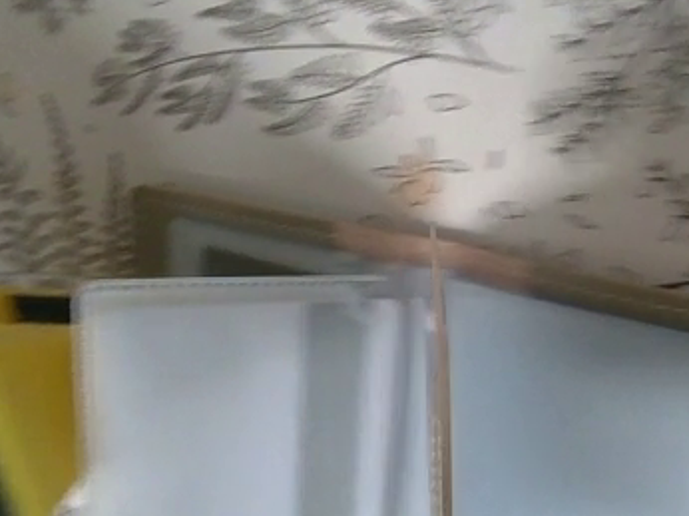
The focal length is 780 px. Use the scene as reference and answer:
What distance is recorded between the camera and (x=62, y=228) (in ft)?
0.725

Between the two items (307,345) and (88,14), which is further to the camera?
(88,14)

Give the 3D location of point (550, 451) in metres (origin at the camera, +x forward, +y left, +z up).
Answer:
(0.147, -0.040, -0.038)

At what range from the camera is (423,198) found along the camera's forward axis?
0.155 m

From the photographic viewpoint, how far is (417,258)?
0.519 feet

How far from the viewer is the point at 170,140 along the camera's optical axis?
192 millimetres

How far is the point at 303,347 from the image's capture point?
0.160 m

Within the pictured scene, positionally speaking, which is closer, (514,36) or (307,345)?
(514,36)

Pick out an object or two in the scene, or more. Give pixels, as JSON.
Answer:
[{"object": "thin card", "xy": [439, 407]}]

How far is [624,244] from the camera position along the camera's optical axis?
133 millimetres

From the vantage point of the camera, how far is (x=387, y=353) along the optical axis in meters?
0.163

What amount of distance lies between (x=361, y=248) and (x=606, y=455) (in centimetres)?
6.5

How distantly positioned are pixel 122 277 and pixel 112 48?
5.7cm

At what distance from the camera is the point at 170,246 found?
19.9cm

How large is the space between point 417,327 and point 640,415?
48 millimetres

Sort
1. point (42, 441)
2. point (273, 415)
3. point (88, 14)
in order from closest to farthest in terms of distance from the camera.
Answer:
point (42, 441), point (273, 415), point (88, 14)

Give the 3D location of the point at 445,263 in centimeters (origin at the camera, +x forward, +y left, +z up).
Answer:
(15.5, -2.0, -0.1)

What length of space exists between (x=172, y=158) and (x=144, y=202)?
15 mm
